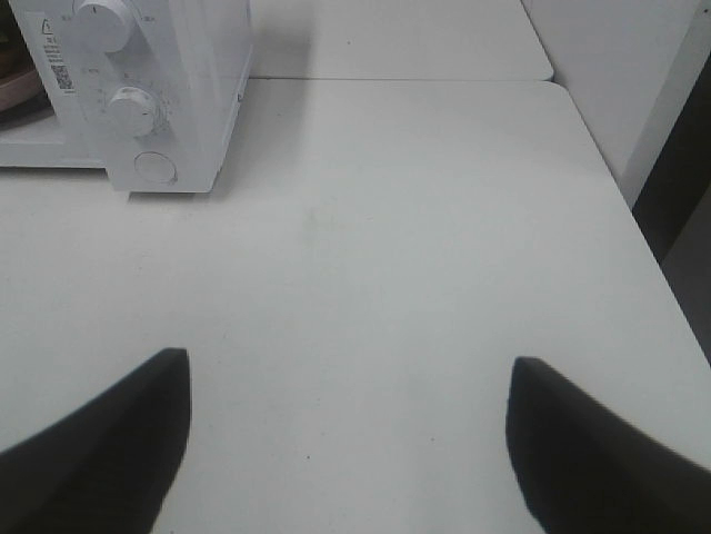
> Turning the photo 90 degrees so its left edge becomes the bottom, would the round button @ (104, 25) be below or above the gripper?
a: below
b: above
a
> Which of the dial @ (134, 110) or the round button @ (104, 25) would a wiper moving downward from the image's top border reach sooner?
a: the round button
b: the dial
a
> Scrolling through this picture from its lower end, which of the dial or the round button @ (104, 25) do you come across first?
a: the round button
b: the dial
b
